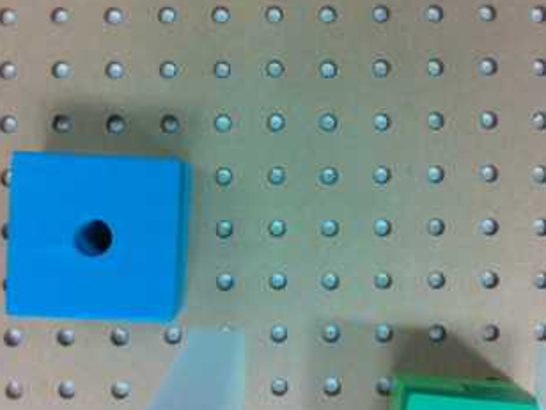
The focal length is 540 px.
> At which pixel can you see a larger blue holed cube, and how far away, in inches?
(94, 235), 9.7 inches
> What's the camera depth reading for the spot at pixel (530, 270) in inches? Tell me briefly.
I'd estimate 10.3 inches.
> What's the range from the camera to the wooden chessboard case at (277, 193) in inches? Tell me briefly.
I'd need a view that shows the wooden chessboard case, and this one doesn't.
